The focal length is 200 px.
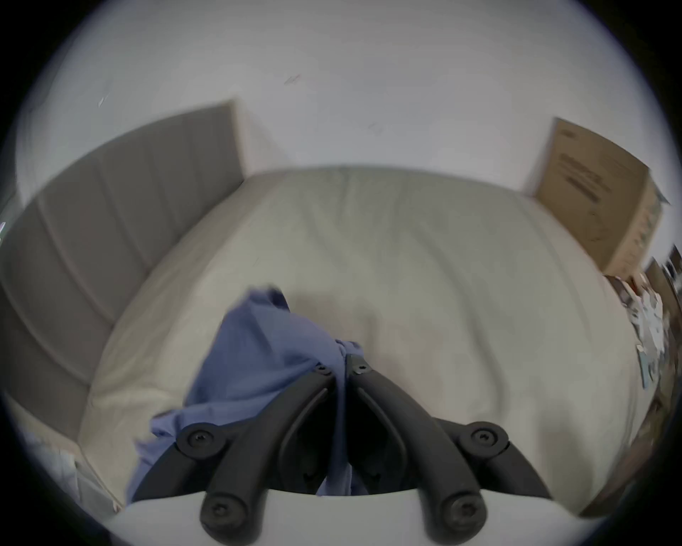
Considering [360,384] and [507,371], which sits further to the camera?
[507,371]

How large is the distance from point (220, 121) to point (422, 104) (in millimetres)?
774

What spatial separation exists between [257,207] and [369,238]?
31.4 cm

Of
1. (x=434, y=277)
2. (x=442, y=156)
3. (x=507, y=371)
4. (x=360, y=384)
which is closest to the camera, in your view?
(x=360, y=384)

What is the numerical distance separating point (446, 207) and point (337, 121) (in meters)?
0.54

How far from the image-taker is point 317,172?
0.67m

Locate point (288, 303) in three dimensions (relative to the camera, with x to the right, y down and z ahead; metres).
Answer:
(-0.078, 0.044, 0.286)

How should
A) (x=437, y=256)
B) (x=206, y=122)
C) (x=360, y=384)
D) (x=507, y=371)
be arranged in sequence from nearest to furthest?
(x=360, y=384)
(x=507, y=371)
(x=437, y=256)
(x=206, y=122)

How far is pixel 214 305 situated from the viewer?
0.919ft

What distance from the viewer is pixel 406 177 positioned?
0.66 meters

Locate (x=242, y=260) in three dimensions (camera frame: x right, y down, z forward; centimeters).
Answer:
(-18.5, -2.5, 34.8)

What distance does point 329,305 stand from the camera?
0.934ft

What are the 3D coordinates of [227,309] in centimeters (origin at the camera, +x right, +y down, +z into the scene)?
(-17.6, 5.5, 27.8)

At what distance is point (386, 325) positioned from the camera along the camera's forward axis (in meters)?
0.26

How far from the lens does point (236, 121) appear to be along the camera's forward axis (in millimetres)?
624

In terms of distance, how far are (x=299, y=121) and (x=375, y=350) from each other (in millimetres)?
848

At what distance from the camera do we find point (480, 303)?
283 mm

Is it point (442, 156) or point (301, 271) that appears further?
point (442, 156)

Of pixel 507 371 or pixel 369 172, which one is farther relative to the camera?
pixel 369 172

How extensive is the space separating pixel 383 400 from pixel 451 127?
0.94m

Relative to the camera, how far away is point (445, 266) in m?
0.34

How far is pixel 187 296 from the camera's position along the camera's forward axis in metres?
0.29

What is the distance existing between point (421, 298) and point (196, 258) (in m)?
0.44
